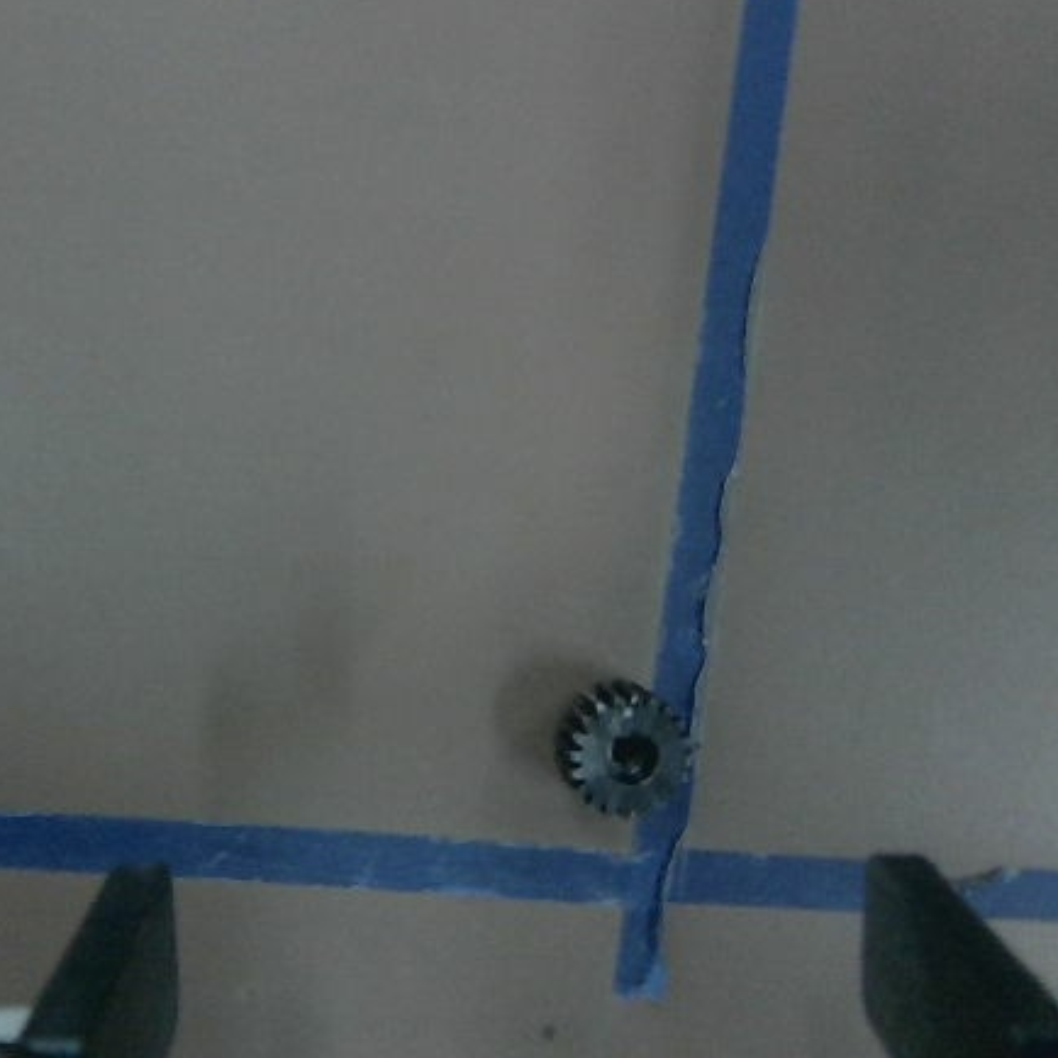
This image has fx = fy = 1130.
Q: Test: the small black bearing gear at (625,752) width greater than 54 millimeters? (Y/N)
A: N
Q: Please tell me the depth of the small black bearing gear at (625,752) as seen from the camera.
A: 7.8 inches
